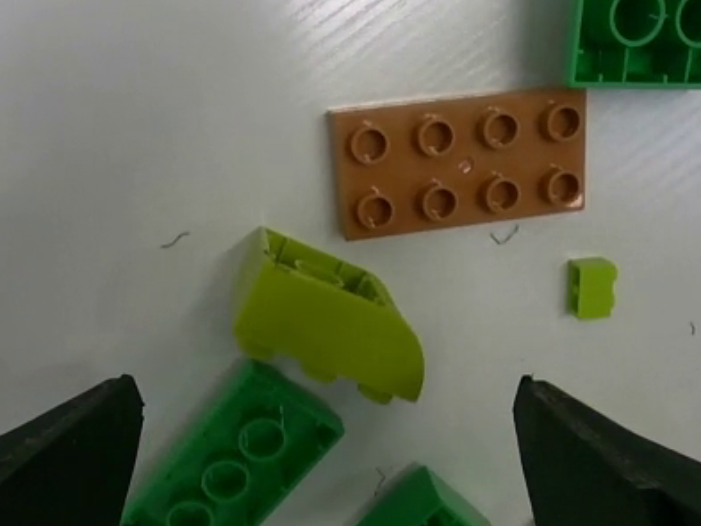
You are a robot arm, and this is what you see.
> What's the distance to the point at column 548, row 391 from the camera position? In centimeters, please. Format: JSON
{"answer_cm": 13.2}
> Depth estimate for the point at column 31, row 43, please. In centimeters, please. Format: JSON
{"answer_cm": 16.0}
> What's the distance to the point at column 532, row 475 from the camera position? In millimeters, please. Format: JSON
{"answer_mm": 135}
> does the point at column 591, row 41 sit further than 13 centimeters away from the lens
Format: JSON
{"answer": true}
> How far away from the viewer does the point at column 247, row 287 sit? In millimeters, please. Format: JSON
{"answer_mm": 160}
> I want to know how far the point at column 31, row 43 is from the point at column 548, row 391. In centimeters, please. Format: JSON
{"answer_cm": 13.5}
